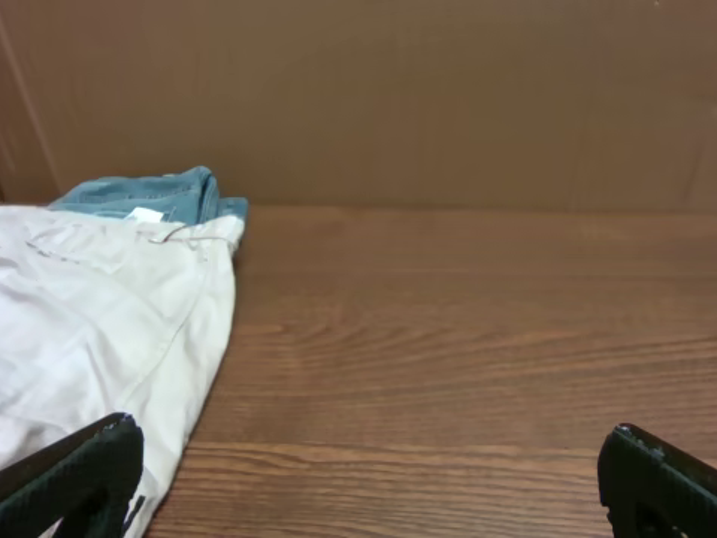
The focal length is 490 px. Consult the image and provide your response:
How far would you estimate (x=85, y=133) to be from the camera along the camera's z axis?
63.0cm

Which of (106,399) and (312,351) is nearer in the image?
(106,399)

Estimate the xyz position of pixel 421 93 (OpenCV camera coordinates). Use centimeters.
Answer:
(7.4, -20.3, 56.0)

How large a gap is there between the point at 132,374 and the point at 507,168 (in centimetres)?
47.1

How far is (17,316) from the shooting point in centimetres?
35.8

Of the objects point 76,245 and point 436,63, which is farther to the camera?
point 436,63

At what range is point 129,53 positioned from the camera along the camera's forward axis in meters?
0.573

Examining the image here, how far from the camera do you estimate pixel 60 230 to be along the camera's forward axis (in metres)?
0.460

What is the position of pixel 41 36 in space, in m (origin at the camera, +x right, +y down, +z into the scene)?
(-0.370, -0.271, 0.575)

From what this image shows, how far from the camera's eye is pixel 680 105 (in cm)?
53.9

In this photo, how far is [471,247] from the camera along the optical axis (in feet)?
1.760

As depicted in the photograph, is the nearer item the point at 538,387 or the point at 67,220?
the point at 538,387

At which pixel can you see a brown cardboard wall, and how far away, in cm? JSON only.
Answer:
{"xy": [418, 90], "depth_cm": 55.9}

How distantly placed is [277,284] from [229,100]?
257mm

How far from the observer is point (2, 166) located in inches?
26.22

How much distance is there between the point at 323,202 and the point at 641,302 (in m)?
0.388

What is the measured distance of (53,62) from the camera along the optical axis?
1.931 ft

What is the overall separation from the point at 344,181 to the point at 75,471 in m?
0.567
